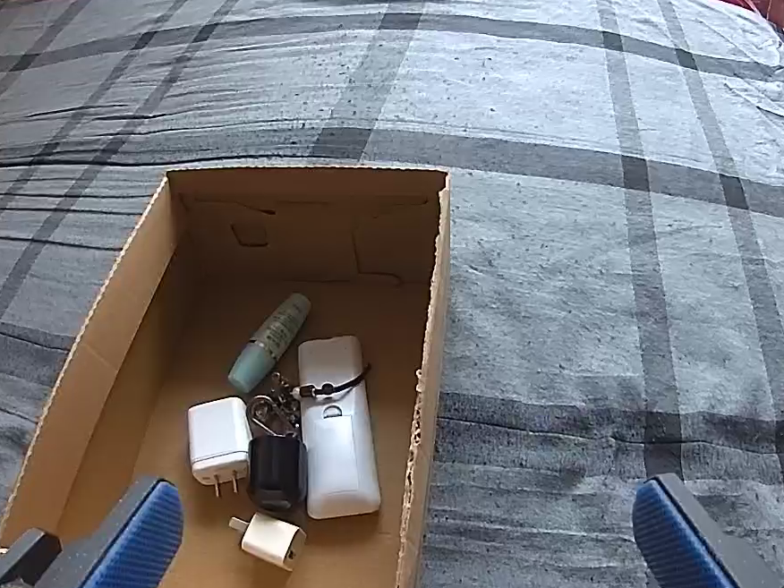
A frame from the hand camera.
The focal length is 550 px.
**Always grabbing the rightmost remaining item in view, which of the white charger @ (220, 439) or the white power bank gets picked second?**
The white charger

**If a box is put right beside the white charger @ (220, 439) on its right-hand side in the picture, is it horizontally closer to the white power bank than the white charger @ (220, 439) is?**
Yes

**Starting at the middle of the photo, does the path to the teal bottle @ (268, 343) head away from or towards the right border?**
Away from

